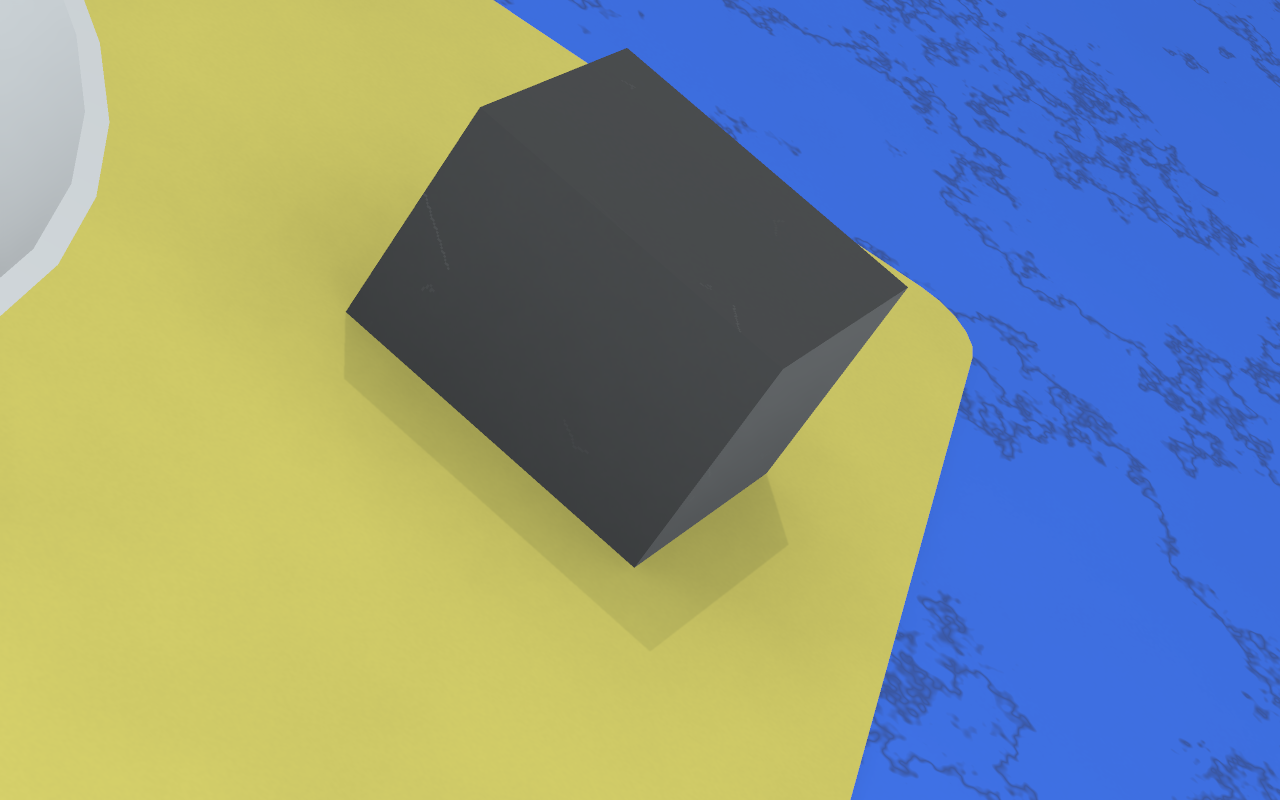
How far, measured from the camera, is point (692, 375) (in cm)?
46.2

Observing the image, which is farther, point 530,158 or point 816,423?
point 816,423

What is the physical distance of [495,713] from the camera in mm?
430

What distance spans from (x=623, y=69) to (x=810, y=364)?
57 millimetres

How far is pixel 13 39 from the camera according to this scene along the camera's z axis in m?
0.397

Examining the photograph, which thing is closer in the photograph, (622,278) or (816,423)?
(622,278)

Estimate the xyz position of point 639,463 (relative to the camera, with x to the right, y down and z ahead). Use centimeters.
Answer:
(0.0, 0.9, 46.9)

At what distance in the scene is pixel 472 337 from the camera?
475mm

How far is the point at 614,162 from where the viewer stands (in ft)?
1.557

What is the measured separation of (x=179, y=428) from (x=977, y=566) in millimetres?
146

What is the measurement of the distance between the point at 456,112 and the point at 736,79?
0.086m

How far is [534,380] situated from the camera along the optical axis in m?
0.473

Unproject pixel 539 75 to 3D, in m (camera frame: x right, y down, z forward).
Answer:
(-0.017, -0.055, 0.574)

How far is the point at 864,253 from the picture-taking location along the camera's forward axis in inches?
19.55

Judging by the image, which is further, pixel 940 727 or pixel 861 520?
pixel 861 520

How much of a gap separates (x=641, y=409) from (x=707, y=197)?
0.115 feet

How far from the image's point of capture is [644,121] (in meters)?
0.490
